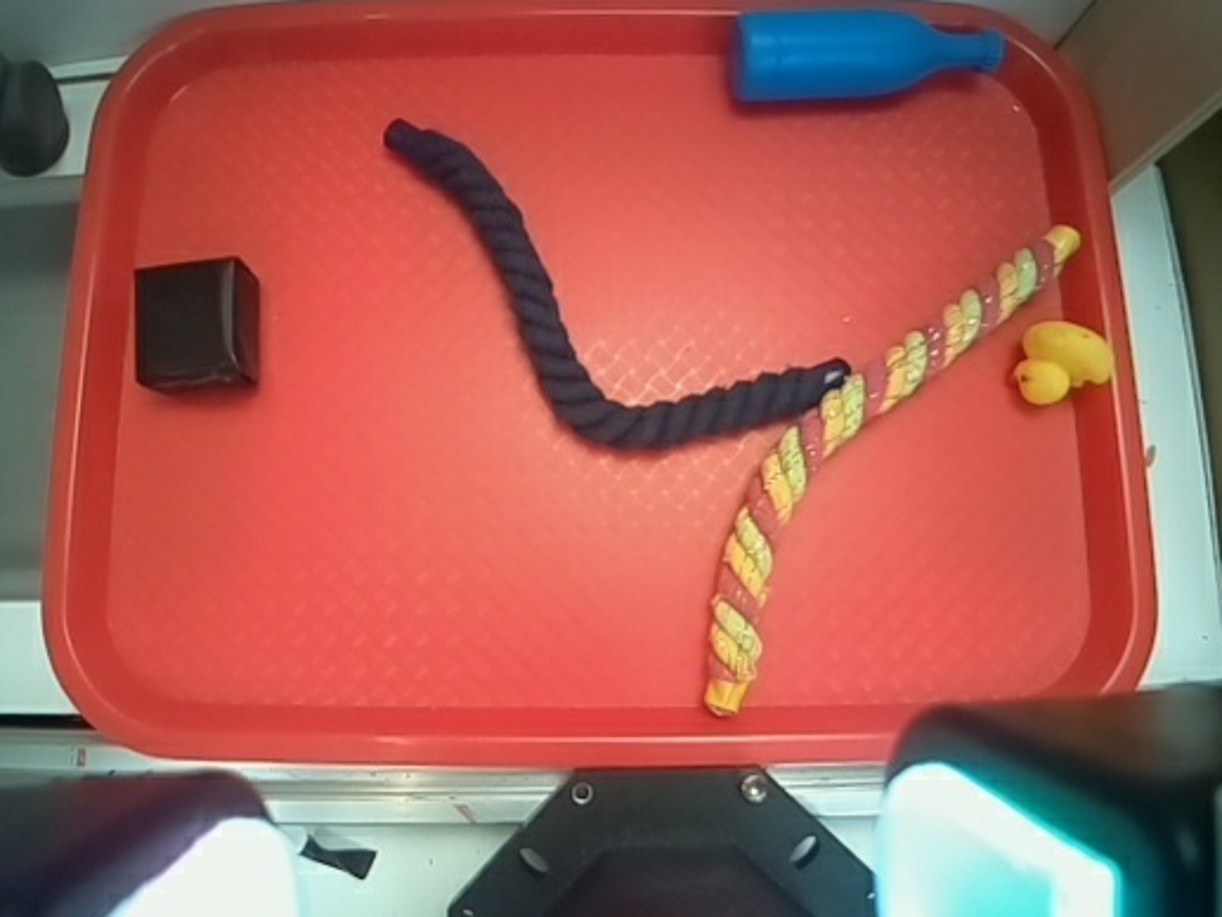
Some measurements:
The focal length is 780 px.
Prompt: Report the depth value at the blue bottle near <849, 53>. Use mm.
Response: approx. 292 millimeters

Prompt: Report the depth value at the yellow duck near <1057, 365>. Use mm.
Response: approx. 285 millimeters

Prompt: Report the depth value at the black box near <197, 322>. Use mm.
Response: approx. 276 millimeters

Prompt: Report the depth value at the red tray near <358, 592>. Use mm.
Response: approx. 289 millimeters

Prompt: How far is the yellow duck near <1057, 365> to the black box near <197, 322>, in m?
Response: approx. 0.317 meters

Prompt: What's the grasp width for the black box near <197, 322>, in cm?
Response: approx. 4.3 centimeters

